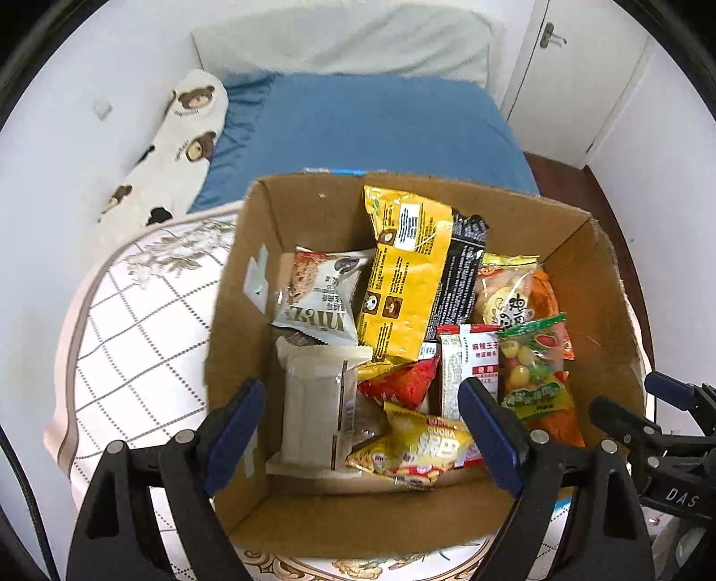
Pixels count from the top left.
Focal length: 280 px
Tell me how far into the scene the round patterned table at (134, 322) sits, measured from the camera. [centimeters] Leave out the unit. 22.2
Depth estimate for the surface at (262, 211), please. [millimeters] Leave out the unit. 196
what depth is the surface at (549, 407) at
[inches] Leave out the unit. 6.9
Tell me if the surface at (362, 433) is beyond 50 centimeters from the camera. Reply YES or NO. NO
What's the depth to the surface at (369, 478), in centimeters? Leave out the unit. 18.9
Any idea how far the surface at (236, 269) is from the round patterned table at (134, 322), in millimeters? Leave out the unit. 174
